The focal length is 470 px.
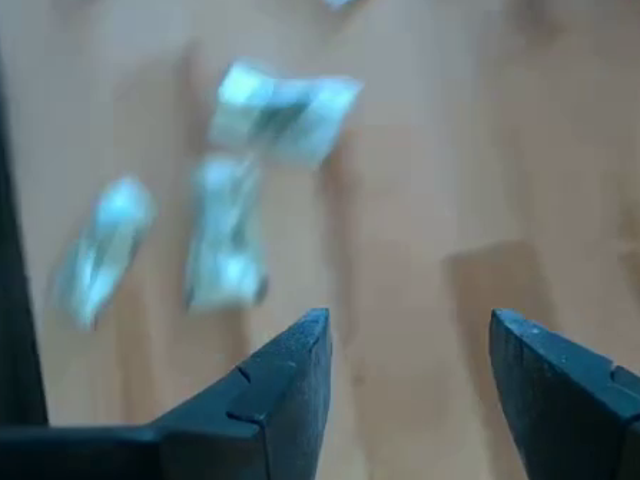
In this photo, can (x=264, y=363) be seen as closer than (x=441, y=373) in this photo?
Yes

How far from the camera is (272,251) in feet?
0.690

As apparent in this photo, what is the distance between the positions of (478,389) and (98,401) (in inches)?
6.61

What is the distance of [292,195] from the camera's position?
0.212 m

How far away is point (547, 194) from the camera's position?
0.632 ft

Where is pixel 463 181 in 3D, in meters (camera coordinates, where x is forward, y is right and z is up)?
(0.199, 0.063, 0.026)

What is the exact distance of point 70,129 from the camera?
0.764 feet

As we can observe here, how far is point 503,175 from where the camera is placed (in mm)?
197

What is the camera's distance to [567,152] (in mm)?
193

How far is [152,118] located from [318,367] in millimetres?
177

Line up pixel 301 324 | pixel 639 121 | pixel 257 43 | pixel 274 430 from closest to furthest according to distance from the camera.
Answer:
pixel 274 430, pixel 301 324, pixel 639 121, pixel 257 43

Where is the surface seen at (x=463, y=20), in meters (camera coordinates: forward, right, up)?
(0.207, 0.066, 0.100)

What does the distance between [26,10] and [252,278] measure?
6.87 inches

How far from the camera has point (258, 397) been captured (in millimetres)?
67

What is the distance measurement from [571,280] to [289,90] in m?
0.149

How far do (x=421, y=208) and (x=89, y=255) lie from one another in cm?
15.1

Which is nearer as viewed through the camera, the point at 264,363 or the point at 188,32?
the point at 264,363

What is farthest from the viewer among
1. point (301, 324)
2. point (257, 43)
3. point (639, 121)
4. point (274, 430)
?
point (257, 43)

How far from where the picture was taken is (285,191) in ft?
0.696

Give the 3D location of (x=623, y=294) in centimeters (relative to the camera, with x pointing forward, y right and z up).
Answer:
(18.3, 12.8, -2.3)

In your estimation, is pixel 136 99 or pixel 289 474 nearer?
pixel 289 474

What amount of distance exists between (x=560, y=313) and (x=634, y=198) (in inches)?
2.34

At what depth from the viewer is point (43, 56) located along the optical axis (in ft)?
0.785
